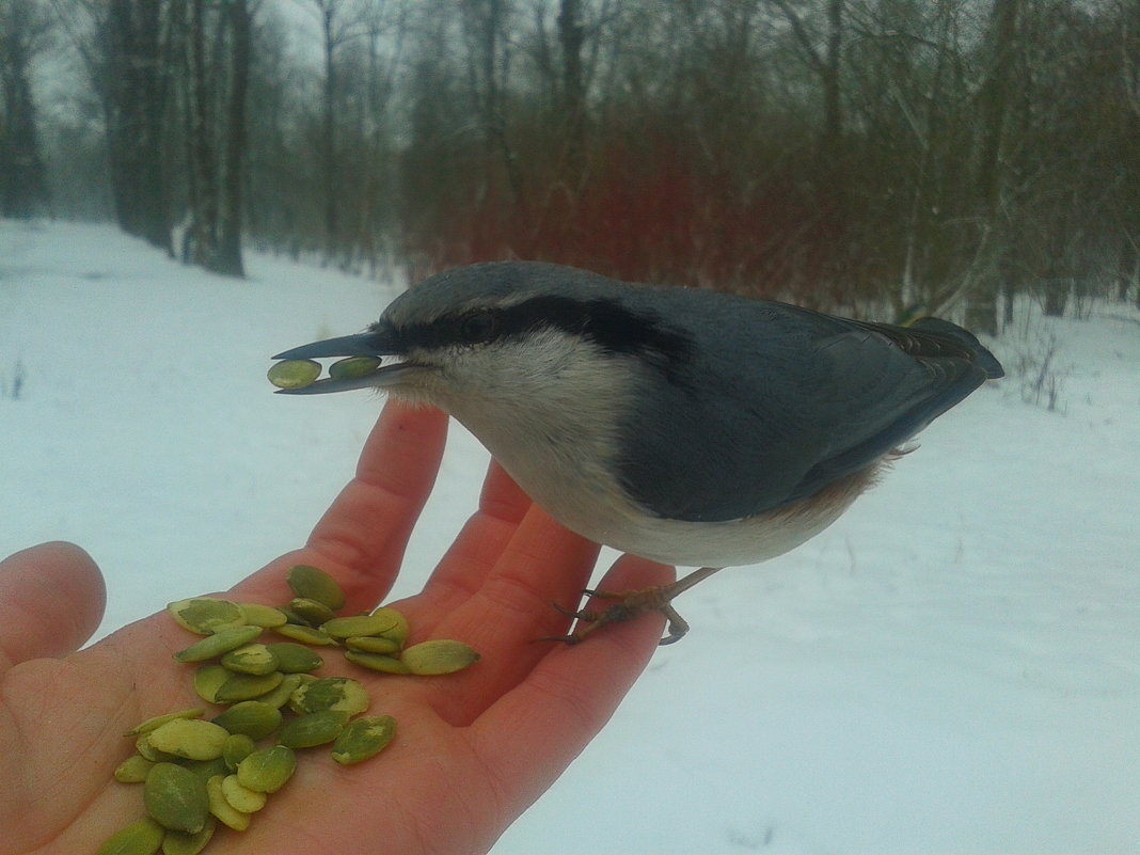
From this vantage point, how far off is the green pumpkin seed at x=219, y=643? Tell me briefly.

Depth: 17.9 cm.

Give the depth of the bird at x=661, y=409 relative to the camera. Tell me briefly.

Approximately 16.6 cm.

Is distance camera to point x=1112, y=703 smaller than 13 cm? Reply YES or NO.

NO

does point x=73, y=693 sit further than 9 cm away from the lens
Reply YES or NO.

YES

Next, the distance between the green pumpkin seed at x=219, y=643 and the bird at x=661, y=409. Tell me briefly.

Just about 9.0 cm.

